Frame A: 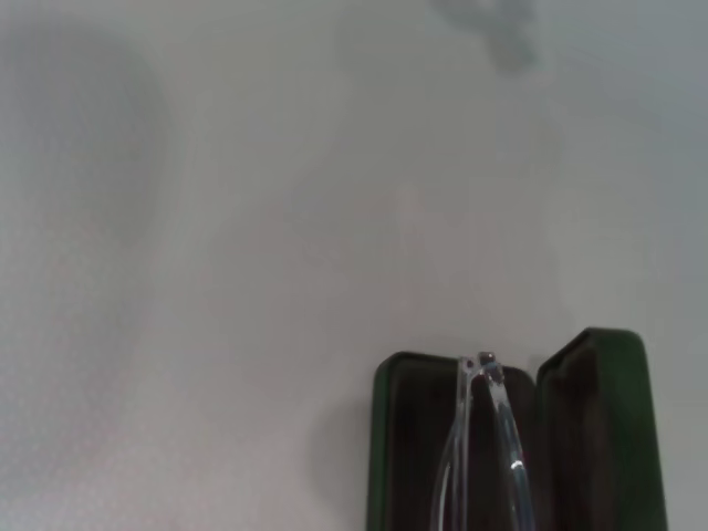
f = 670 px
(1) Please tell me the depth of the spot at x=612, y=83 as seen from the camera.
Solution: I'd estimate 37.3 cm.
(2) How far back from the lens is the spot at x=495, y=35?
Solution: 35.4 cm or so.
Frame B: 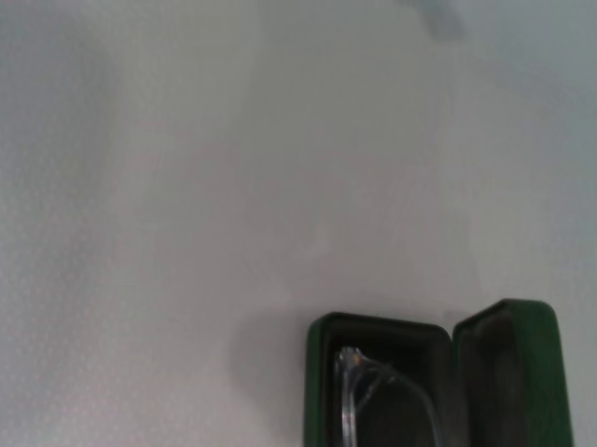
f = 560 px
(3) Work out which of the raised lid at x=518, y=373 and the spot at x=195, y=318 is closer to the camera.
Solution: The raised lid at x=518, y=373 is closer to the camera.
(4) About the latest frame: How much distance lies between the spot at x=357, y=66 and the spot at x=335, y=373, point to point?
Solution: My estimate is 16.1 cm.
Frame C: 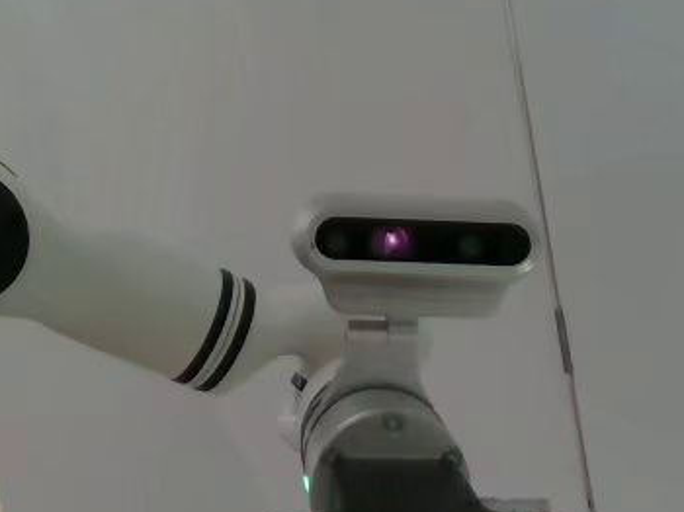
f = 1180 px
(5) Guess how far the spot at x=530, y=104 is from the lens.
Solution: Depth: 77.8 cm.
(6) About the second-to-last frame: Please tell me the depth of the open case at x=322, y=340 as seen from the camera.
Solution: About 22.8 cm from the camera.
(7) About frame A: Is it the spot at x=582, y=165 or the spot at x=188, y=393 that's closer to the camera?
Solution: The spot at x=188, y=393, I think.
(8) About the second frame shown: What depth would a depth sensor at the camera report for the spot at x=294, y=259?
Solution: The camera is 24.5 cm from the spot at x=294, y=259.
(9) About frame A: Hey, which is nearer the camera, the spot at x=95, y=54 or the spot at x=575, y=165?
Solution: The spot at x=95, y=54, by the look of it.
